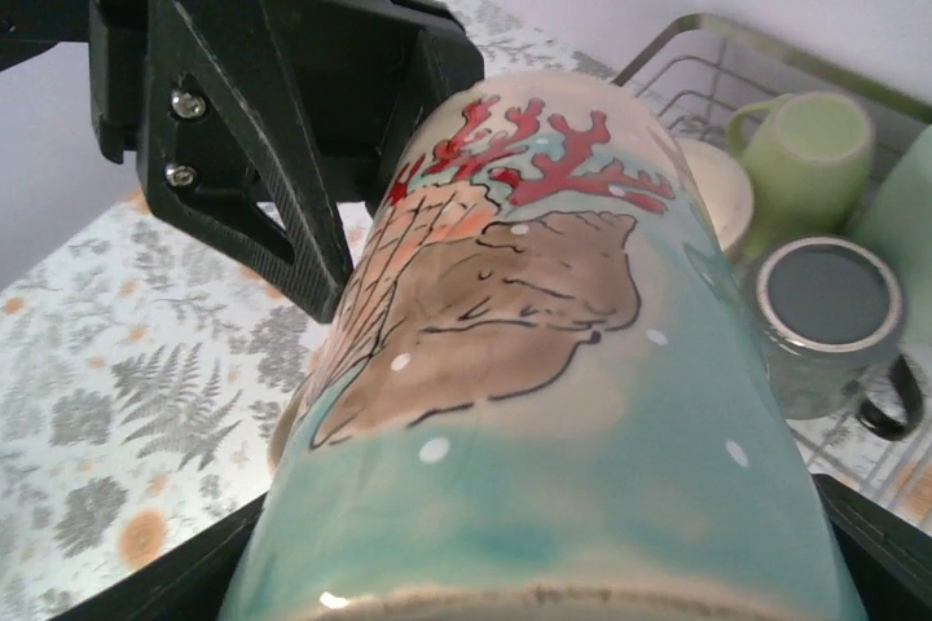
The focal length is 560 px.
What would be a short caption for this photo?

Gripper holding a sea-themed painted mug

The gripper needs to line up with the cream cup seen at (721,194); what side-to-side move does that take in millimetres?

Right by 103 mm

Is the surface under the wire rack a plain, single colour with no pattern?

No

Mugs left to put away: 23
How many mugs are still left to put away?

23 mugs

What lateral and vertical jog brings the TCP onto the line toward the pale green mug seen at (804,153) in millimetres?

Right by 146 mm; up by 19 mm

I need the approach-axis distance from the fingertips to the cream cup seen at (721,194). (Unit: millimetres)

266 mm

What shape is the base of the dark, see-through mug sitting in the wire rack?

Round

